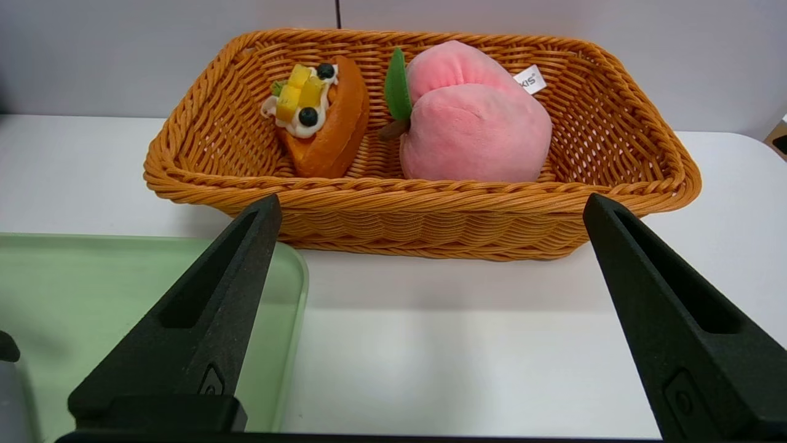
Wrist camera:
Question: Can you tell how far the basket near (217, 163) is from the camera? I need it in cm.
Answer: 25 centimetres.

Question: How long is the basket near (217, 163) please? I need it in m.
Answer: 0.29 metres.

